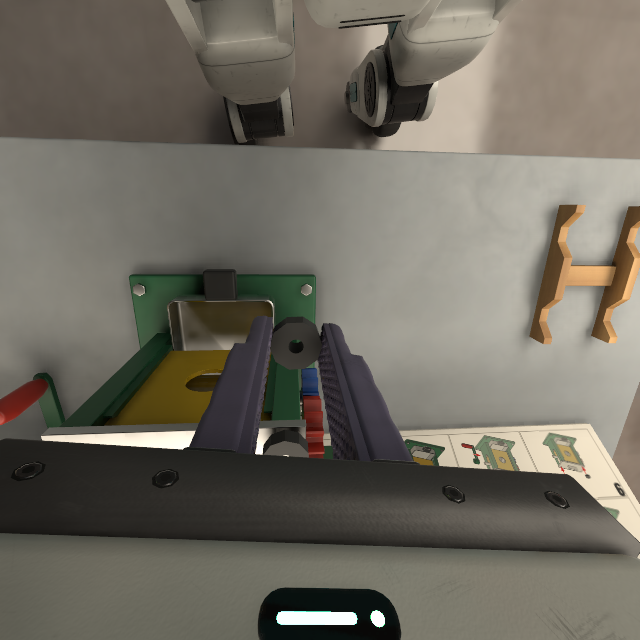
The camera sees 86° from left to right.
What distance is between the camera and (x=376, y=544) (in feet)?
0.20

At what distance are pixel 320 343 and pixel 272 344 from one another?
0.089 feet

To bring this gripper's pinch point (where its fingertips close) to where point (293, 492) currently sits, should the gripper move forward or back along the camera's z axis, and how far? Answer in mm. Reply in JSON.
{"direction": "back", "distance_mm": 141}

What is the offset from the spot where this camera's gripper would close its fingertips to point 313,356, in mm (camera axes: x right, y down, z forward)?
(11, 10, -11)

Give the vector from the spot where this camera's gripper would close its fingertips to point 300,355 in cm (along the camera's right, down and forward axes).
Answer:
(0.4, 0.9, -1.1)

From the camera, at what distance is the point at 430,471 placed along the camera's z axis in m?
0.08

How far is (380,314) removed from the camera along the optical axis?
16.13 inches

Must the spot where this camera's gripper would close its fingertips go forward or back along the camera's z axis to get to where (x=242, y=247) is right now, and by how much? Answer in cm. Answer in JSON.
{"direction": "forward", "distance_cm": 16.4}

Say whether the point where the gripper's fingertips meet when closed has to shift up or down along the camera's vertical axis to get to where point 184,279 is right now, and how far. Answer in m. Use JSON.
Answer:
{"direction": "up", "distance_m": 0.055}

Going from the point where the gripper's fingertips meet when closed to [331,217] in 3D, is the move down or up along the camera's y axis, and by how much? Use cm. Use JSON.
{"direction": "up", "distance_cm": 12.2}

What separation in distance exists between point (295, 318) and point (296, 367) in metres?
0.03

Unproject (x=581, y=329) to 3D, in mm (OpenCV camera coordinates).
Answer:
(337, 12, 439)

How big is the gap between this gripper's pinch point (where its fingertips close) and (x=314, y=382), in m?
0.12

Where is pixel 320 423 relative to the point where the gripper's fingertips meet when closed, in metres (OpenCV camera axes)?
(0.015, 0.072, 0.066)

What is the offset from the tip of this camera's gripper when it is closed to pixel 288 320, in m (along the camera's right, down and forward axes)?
(-0.003, -0.011, -0.014)

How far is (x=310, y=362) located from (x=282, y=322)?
0.03m

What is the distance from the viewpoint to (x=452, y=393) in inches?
17.86

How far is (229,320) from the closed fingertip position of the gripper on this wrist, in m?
0.20

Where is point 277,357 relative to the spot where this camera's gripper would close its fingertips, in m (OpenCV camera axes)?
(-0.010, 0.010, -0.012)

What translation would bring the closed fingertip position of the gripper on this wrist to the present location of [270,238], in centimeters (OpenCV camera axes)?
(-3.9, -10.0, 16.4)
